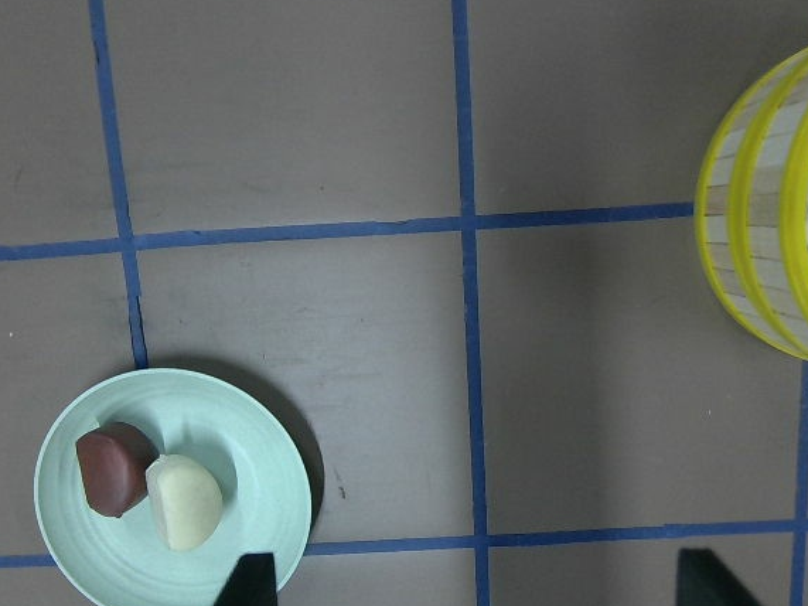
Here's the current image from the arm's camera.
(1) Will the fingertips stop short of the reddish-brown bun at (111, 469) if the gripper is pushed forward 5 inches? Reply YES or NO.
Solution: YES.
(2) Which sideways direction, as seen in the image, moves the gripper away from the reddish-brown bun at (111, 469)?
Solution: Right.
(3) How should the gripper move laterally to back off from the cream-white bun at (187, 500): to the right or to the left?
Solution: Right.
